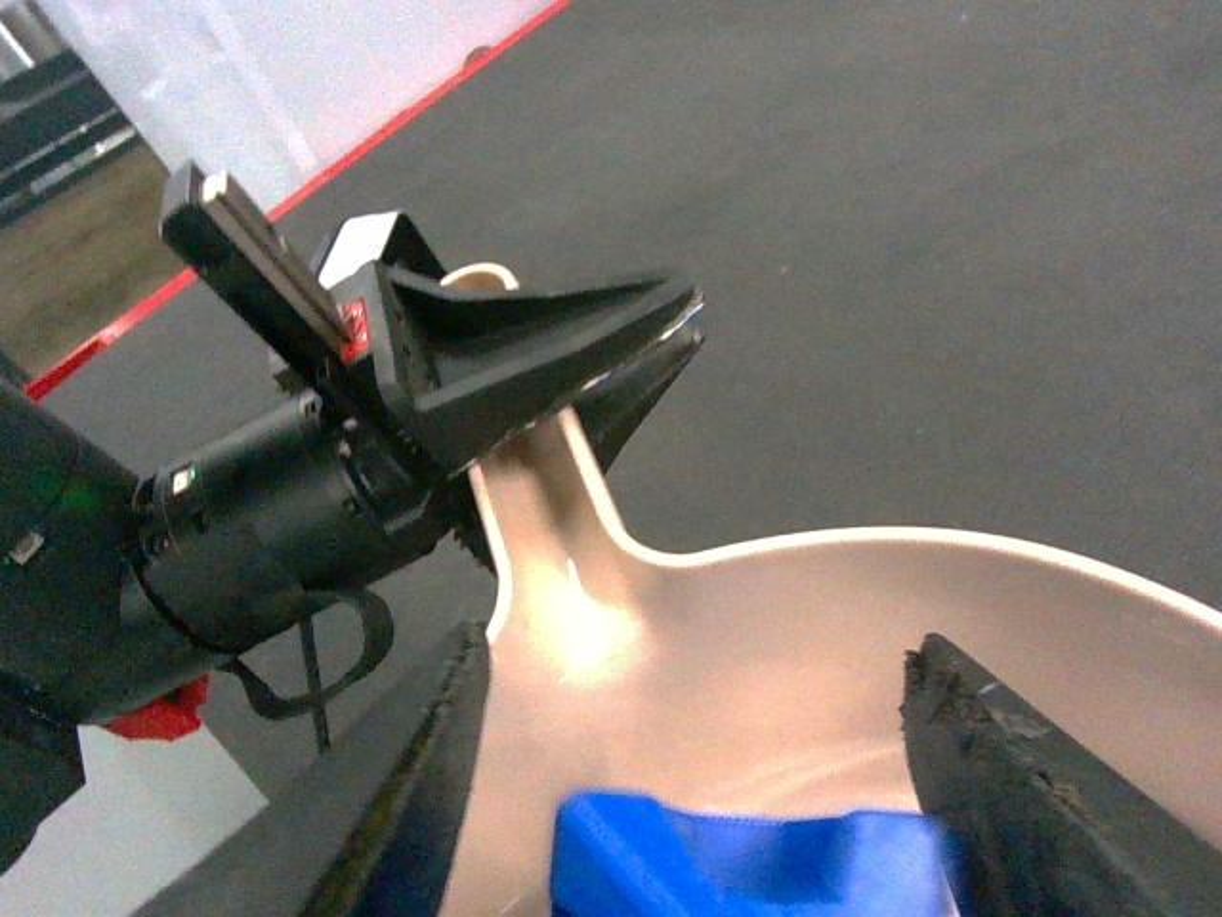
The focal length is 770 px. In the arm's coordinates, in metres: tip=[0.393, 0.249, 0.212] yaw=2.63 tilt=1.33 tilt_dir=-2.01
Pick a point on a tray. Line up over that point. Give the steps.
Tray: pixel (802, 633)
Where the gripper would land: (771, 825)
Error right in the image ≈ 0.012 m
Error up in the image ≈ 0.042 m
Image right, in the arm's axes = (cos(yaw), sin(yaw)) = (cos(2.63), sin(2.63)) = (-0.872, 0.490)
Image up, in the arm's axes = (-sin(yaw), cos(yaw)) = (-0.490, -0.872)
Move = error right × image right + error up × image up = 0.012 × (-0.872, 0.490) + 0.042 × (-0.490, -0.872) = (-0.031, -0.031) m
New position = tip + move = (0.393, 0.249) + (-0.031, -0.031) = (0.362, 0.218) m
Distance to move = √((-0.031)² + (-0.031)²) = 0.044 m
Lined up before moving (within 0.02 m)? 0.044 ≥ 0.02, so no
